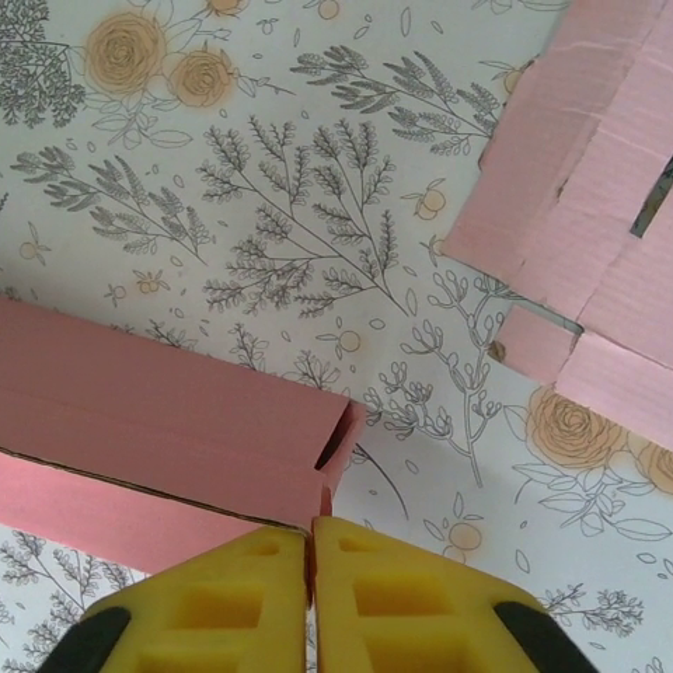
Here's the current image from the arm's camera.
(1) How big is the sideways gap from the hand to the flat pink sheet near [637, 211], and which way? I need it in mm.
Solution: About 129 mm right, I think.
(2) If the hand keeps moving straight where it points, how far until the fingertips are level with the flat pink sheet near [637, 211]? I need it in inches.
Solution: 5.5 in along the approach axis.
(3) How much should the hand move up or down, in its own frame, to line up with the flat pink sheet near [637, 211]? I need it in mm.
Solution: Go 27 mm up.
